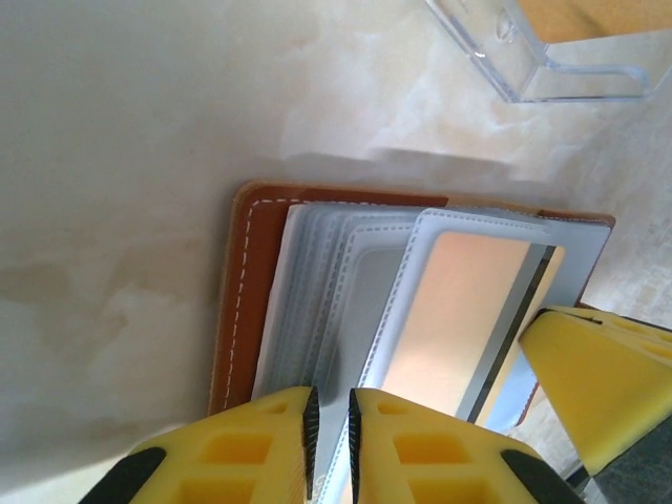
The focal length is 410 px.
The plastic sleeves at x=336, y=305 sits 8.4 centimeters from the camera.
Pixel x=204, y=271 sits 7.8 centimeters from the camera.
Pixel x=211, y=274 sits 7.9 centimeters from the camera.
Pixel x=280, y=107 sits 7.3 centimeters from the camera.
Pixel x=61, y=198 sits 5.9 centimeters from the camera.
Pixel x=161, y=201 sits 6.8 centimeters from the camera.
